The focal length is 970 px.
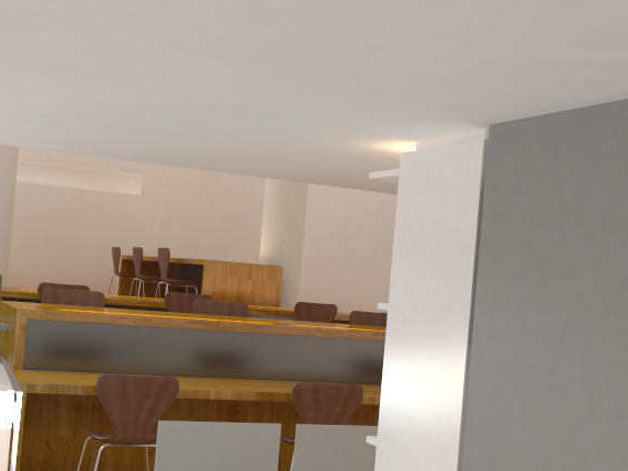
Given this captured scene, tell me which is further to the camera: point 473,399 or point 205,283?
point 205,283

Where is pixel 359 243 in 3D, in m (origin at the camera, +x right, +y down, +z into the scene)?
(0.53, 0.09, 11.52)

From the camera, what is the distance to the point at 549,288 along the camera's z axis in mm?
1826

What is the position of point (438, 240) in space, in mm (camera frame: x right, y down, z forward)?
(277, 13, 2190)

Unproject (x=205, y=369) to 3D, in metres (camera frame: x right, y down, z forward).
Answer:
(-0.60, 0.75, 5.39)

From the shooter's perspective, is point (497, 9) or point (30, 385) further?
point (30, 385)

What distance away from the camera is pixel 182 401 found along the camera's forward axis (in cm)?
528

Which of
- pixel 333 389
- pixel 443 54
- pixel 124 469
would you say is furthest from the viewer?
pixel 124 469

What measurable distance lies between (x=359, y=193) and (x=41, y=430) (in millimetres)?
7124

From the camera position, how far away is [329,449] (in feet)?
11.7

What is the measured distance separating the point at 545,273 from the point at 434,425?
479 mm

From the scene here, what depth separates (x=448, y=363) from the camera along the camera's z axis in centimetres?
211

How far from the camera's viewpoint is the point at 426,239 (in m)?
2.24

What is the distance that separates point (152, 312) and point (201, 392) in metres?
1.14

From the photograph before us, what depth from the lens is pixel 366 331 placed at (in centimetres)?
586

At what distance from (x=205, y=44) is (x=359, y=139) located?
0.93 meters

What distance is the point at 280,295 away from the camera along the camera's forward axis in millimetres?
9008

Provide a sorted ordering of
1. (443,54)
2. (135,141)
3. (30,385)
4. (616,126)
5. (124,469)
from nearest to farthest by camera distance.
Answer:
(443,54)
(616,126)
(135,141)
(30,385)
(124,469)

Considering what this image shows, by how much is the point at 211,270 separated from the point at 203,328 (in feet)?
11.1

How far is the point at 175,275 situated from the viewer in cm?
1182

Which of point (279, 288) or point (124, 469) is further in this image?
point (279, 288)

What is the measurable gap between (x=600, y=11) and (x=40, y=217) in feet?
36.3

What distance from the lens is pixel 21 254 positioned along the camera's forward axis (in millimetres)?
11543
